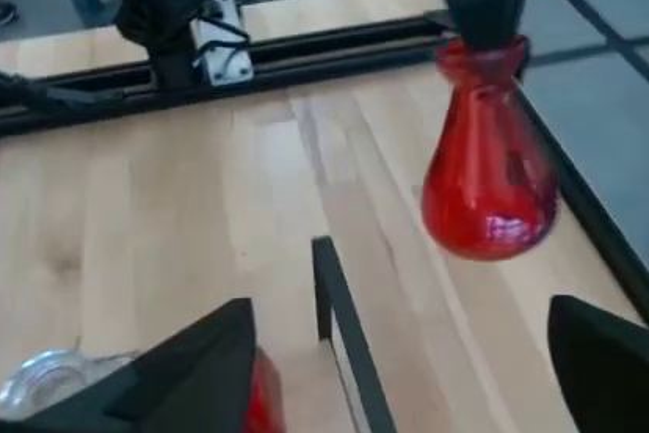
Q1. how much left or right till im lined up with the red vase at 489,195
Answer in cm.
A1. right: 5.7 centimeters

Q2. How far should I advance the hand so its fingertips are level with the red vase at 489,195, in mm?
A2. 136 millimeters

